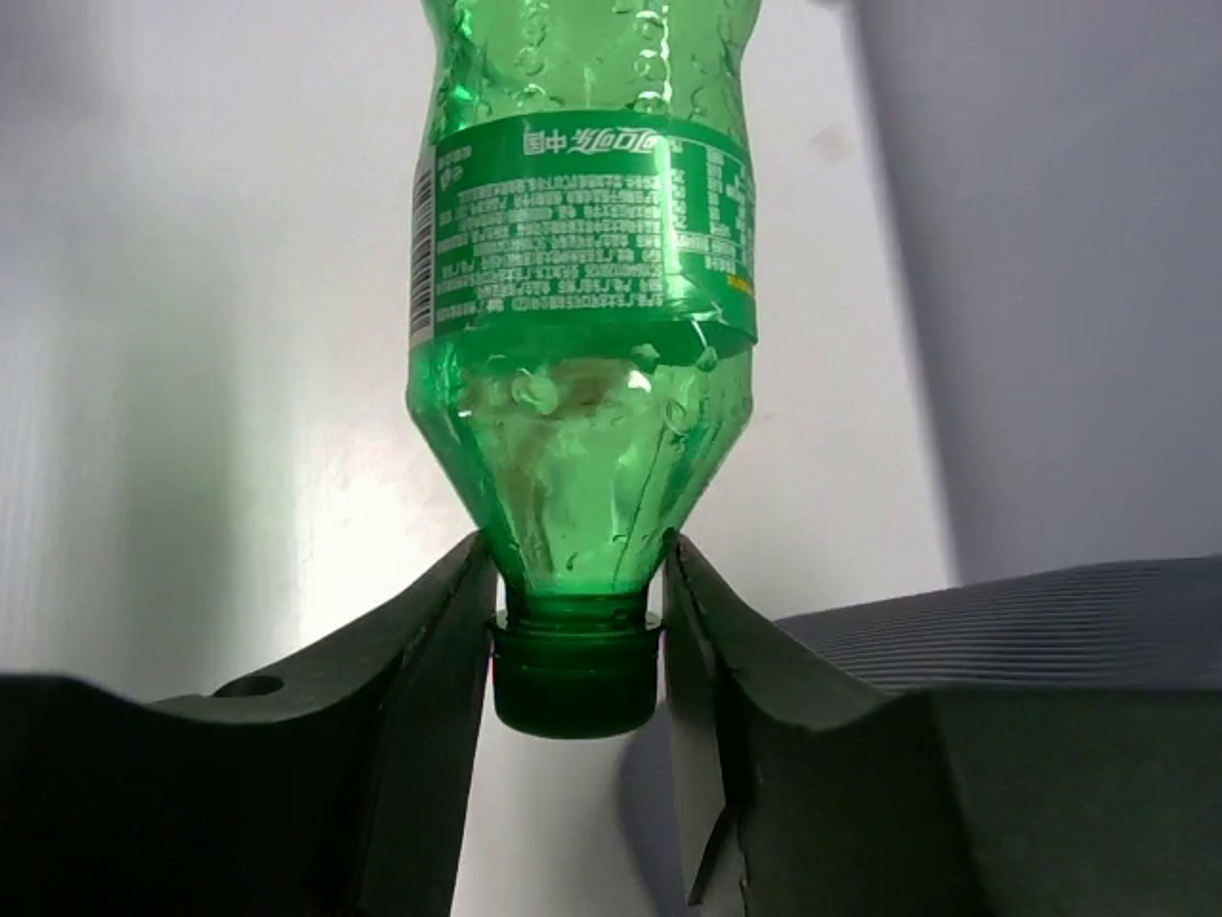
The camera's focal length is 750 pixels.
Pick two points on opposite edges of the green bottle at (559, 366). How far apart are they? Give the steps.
True size: about 5.7 cm
Endpoints: (411, 365), (751, 369)
Size in pixels = sqrt((751 - 411)^2 + (369 - 365)^2) = 340 px
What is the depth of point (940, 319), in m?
0.618
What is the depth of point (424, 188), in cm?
12.5
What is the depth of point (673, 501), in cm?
12.7
